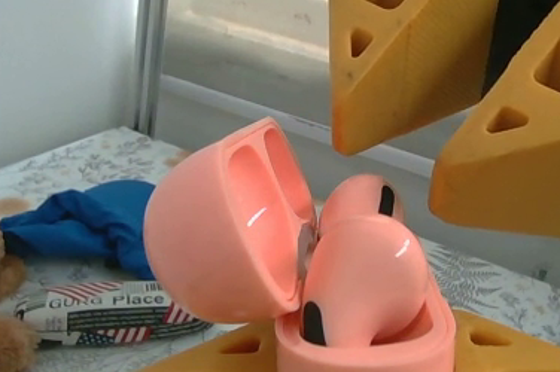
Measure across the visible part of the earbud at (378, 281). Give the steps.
True span ≈ 1.5 cm
Edge pixels: (304, 281), (429, 281)
Apparent span = 429 - 304 = 125 px
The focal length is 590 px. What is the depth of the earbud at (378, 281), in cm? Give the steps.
Distance from the camera = focal length × true span / apparent span = 590 × 1.5 / 125 = 7.1 cm
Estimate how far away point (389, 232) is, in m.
0.070
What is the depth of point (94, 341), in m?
0.470
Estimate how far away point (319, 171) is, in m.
0.911
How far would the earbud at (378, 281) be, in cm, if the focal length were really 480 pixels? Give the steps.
Distance from the camera = focal length × true span / apparent span = 480 × 1.5 / 125 = 5.8 cm
